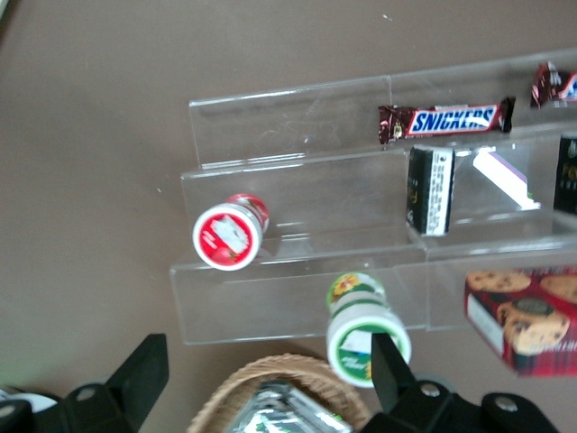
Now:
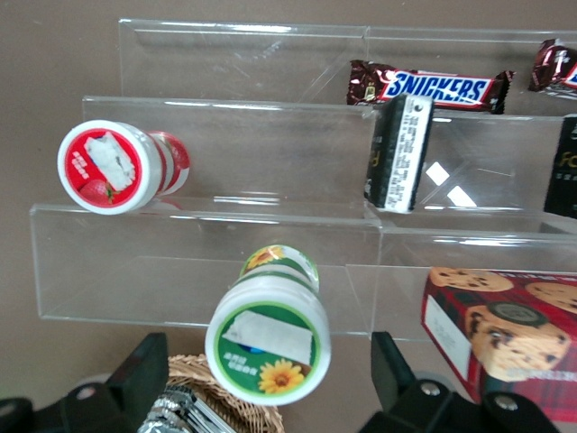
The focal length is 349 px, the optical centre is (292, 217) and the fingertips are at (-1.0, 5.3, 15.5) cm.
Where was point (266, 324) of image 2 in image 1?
[366, 337]
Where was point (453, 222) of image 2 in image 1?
[481, 232]
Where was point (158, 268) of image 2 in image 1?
[265, 299]
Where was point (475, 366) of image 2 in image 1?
[507, 346]
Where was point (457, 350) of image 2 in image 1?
[494, 335]
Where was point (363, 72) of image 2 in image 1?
[390, 114]
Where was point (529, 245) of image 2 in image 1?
[543, 248]
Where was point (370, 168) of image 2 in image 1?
[410, 202]
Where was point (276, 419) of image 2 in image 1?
[356, 397]
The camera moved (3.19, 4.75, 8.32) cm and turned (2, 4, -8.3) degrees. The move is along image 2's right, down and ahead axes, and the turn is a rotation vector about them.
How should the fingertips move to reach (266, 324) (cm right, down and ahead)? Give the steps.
Match in image 1: (366, 337)
Lens distortion: small
Without the rotation = (366, 337) rotated by (-2, -4, 8.3) degrees = (323, 357)
Disparity in x = 323 - 266 = 57 px
Pixels from centre = 323 - 292 = 31 px
Depth = (focal length * move right - pixels from centre * move ahead) / disparity = (349 * 3.19 - 31 * 8.32) / 57 = (1113.31 - 257.92) / 57 = 855.39 / 57 = 15.0 cm
Right of the camera = (x - centre x) * depth / focal length = (266 - 292) * 15.0 / 349 = -1.1 cm
Down from the camera = (y - centre y) * depth / focal length = (324 - 217) * 15.0 / 349 = 4.6 cm
From the fingertips = (right, down, depth) - fingertips = (-1.1, 4.6, 15.0) - (-1.0, 5.3, 15.5) = (-0.1, -0.7, -0.5) cm
Between the fingers? yes
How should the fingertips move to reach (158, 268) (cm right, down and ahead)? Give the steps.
Match in image 1: (265, 299)
Lens distortion: small
Without the rotation = (265, 299) rotated by (-2, -4, 8.3) degrees = (227, 306)
Disparity in x = 227 - 158 = 69 px
Pixels from centre = 227 - 292 = -65 px
Depth = (focal length * move right - pixels from centre * move ahead) / disparity = (349 * 3.19 - (-65) * 8.32) / 69 = (1113.31 - (-540.8)) / 69 = 1654.11 / 69 = 24.0 cm
Right of the camera = (x - centre x) * depth / focal length = (158 - 292) * 24.0 / 349 = -9.2 cm
Down from the camera = (y - centre y) * depth / focal length = (268 - 217) * 24.0 / 349 = 3.5 cm
From the fingertips = (right, down, depth) - fingertips = (-9.2, 3.5, 24.0) - (-1.0, 5.3, 15.5) = (-8.2, -1.8, 8.5) cm
Between the fingers? no
